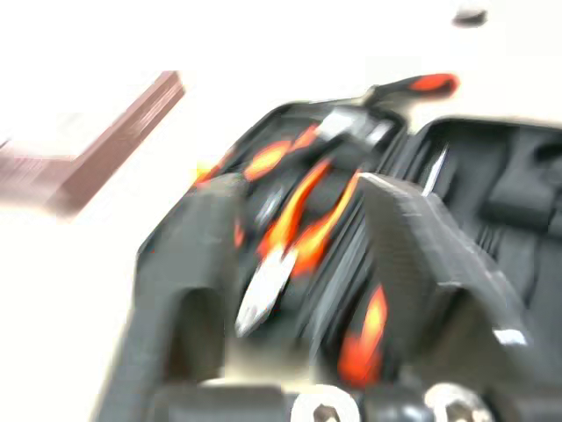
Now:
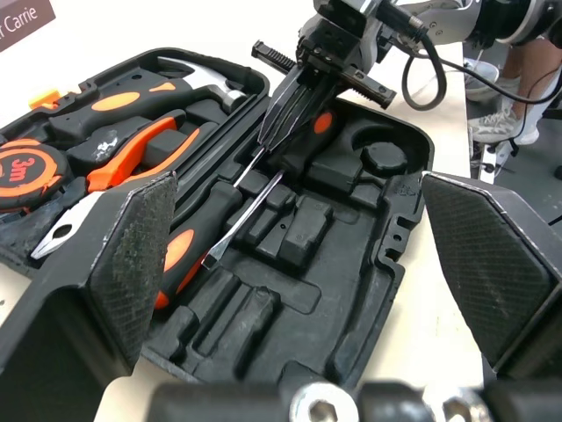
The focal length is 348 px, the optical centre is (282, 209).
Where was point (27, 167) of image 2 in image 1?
hidden
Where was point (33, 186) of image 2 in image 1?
hidden
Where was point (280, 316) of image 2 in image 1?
hidden
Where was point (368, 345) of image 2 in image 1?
out of view
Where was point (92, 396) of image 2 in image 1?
on the gripper
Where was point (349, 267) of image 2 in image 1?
out of view
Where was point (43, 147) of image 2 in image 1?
hidden
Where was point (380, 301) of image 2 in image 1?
out of view
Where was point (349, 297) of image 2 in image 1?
out of view
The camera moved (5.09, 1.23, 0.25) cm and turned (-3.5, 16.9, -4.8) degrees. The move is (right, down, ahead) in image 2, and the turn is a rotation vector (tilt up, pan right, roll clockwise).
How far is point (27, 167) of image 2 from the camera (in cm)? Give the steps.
Same point in image 1: hidden, so can't triangulate
Estimated depth ≈ 23.1 cm
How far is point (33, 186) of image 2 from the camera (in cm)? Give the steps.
Same point in image 1: hidden, so can't triangulate
Estimated depth ≈ 22.1 cm
